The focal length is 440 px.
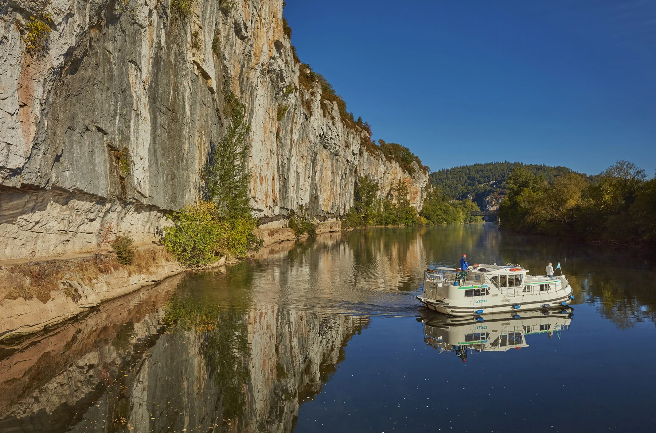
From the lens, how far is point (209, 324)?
20844 mm

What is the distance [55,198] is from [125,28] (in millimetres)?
11511

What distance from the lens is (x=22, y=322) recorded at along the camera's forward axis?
56.6 feet

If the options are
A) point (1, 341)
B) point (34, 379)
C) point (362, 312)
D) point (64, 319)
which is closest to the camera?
point (34, 379)

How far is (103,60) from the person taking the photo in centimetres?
2425

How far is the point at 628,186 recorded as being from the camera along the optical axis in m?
62.1

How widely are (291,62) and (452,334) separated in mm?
57076

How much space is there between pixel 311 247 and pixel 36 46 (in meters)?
46.7

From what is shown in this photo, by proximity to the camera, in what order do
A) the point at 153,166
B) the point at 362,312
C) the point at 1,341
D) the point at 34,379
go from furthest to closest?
the point at 153,166 → the point at 362,312 → the point at 1,341 → the point at 34,379

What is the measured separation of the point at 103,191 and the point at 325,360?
16.4m

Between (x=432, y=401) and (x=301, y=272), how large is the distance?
24094 millimetres

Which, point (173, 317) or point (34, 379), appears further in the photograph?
point (173, 317)

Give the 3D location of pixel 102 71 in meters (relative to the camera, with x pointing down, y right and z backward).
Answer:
(-7.93, -12.35, -24.11)

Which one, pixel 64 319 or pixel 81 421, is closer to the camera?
pixel 81 421

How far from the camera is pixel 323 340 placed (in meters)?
18.8

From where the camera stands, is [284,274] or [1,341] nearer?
[1,341]

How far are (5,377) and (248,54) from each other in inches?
1648

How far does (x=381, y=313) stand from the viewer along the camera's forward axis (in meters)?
23.6

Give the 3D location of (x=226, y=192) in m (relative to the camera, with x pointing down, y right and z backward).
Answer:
(-2.27, -9.60, -41.47)

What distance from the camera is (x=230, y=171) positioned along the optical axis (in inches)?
1635

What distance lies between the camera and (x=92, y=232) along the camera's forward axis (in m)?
25.4

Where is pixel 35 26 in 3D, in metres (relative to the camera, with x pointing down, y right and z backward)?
(-7.09, -10.93, -16.42)

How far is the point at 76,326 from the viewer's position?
19219 millimetres
